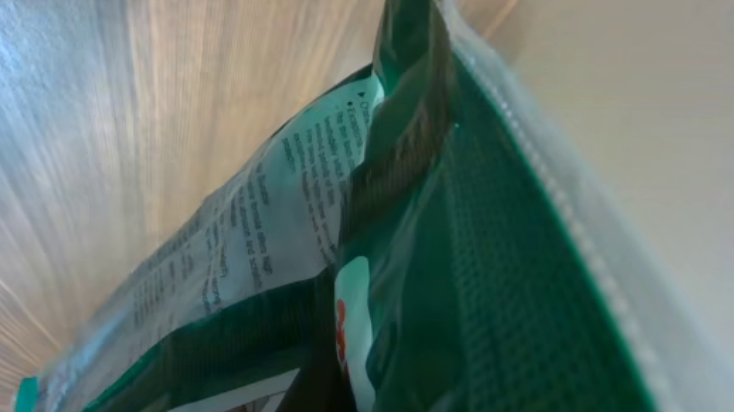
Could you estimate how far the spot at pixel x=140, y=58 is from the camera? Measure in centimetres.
25.1
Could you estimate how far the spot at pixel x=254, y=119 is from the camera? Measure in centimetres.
37.8
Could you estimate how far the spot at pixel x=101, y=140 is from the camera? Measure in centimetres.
29.1
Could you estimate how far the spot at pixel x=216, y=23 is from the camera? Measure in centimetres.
26.0
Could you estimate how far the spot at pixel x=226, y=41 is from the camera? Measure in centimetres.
27.8
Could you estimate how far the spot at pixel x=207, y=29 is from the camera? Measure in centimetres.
26.0
